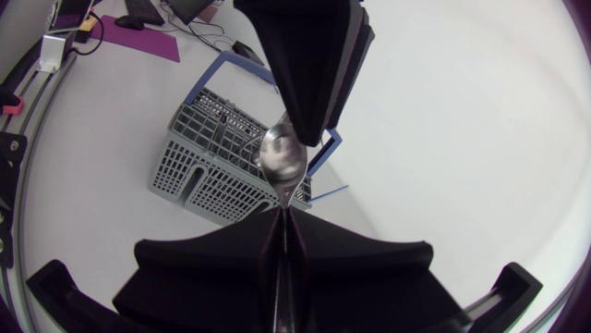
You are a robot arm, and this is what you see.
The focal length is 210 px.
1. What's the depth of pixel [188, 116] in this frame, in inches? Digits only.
9.3
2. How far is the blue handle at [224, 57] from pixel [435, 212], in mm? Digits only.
748
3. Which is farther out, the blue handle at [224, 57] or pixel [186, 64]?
pixel [186, 64]
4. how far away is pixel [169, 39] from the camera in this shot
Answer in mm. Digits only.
631
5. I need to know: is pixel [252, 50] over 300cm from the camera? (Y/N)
N.
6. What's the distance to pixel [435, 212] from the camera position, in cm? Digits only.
57.2
